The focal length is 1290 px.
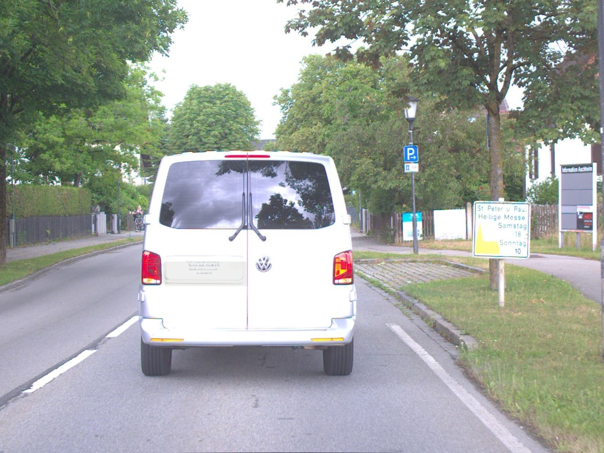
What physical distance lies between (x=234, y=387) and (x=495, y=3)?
11.9 m

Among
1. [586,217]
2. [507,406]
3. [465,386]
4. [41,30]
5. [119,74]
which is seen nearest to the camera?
[507,406]

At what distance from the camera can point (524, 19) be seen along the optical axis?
20246 millimetres

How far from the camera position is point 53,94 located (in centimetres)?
3006

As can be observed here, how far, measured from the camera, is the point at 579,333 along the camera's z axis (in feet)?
46.9

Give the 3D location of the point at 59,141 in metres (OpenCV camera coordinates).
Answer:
(-11.72, -4.07, 62.19)

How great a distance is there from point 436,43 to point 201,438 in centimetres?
1078

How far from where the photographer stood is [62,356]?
1298 cm

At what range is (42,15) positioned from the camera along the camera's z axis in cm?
2141

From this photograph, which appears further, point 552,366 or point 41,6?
point 41,6

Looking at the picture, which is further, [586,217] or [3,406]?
[586,217]

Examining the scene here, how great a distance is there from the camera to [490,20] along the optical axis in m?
17.4

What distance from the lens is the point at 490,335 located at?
45.6 ft

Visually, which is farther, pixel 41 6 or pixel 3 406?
pixel 41 6

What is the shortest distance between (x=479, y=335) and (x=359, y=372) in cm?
352

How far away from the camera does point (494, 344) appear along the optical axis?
13.3 m

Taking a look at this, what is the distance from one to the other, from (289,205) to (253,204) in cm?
29

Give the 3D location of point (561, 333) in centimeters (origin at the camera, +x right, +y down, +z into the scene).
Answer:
(284, 116, 1422)

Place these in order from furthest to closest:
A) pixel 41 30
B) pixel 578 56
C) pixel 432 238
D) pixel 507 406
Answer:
pixel 432 238
pixel 41 30
pixel 578 56
pixel 507 406

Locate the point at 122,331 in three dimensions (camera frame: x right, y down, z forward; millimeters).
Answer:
(-2166, 1259, 15617)

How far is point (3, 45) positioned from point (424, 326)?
341 inches

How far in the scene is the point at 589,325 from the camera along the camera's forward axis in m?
15.5

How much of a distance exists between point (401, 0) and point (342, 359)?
29.6ft
